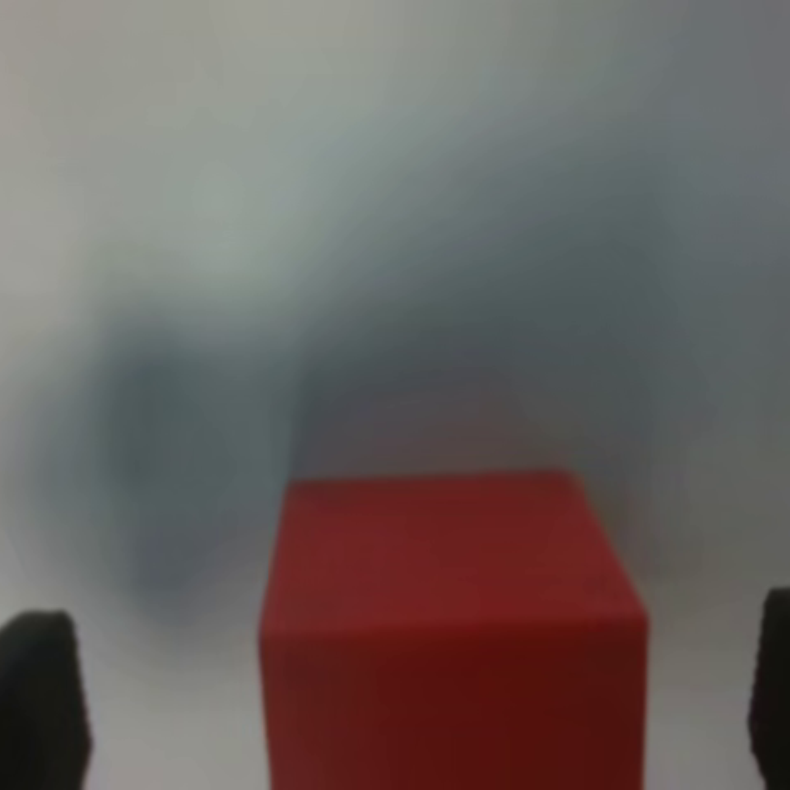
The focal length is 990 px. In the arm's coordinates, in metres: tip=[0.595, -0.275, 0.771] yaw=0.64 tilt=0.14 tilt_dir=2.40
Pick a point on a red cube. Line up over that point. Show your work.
Red cube: pixel (448, 632)
Going straight down, the gripper lands at: (408, 655)
Offset right in the picture ≈ 0.004 m
Offset up in the picture ≈ 0.011 m
Picture right, in the arm's axes = (cos(yaw), sin(yaw)) = (cos(0.64), sin(0.64)) = (0.802, 0.597)
Picture up, in the arm's axes = (-sin(yaw), cos(yaw)) = (-0.597, 0.802)
Move = offset right * picture right + offset up * picture up = 0.004 * (0.802, 0.597) + 0.011 * (-0.597, 0.802) = (-0.003, 0.011) m
Goal = tip + move = (0.595, -0.275) + (-0.003, 0.011) = (0.592, -0.264) m
Length of the move = sqrt((-0.003)^2 + 0.011^2) = 0.011 m
Lined up before the move (within 0.02 m)? 0.011 < 0.02, so yes
